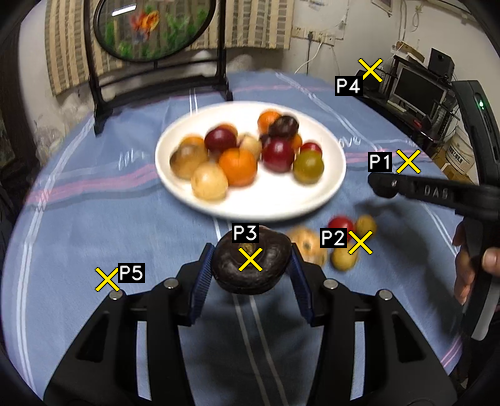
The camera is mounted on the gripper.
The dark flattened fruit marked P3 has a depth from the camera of 100 millimeters.
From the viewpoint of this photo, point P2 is 181 millimeters away.
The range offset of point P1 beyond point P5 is 146 millimeters.
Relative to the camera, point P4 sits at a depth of 1037 millimeters.
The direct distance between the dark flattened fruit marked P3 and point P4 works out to 1687 millimeters.
